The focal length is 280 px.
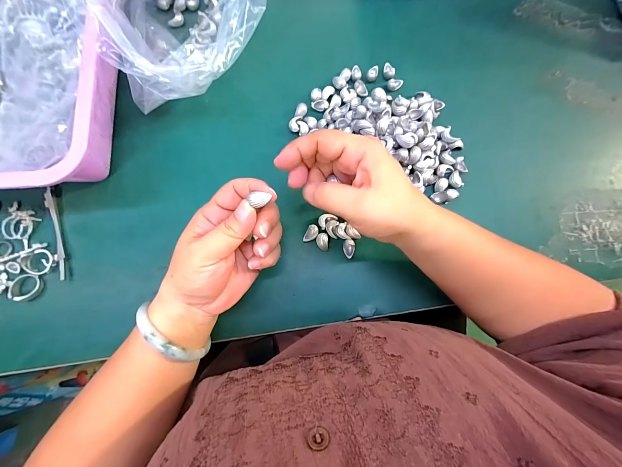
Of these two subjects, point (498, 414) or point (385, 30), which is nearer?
point (498, 414)

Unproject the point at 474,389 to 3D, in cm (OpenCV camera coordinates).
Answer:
(9.7, 9.2, 16.8)

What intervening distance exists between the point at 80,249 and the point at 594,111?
605 millimetres

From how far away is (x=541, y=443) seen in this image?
0.456 ft

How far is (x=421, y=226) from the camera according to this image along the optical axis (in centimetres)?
20.8

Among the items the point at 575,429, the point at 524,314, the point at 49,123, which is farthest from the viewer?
the point at 49,123

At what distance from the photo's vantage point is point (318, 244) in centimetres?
30.2

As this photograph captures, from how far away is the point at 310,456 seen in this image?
0.155 metres

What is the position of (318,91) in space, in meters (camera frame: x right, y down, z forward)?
(0.009, -0.165, 0.330)

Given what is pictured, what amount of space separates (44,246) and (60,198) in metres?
0.052

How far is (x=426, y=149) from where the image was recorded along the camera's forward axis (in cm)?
30.2

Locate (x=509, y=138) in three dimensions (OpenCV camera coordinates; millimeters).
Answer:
(231, -110, 330)

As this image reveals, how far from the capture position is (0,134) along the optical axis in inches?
10.98

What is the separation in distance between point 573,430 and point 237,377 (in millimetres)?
200

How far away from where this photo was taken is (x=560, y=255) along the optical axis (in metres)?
0.312

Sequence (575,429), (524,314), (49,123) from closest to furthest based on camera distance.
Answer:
(575,429)
(524,314)
(49,123)

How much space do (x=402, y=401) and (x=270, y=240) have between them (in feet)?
0.465

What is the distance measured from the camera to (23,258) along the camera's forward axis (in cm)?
29.0

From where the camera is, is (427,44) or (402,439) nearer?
(402,439)

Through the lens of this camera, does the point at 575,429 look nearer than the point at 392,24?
Yes

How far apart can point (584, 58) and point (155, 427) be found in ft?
1.993

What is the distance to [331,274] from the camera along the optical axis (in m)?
0.303

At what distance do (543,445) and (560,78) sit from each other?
409 millimetres
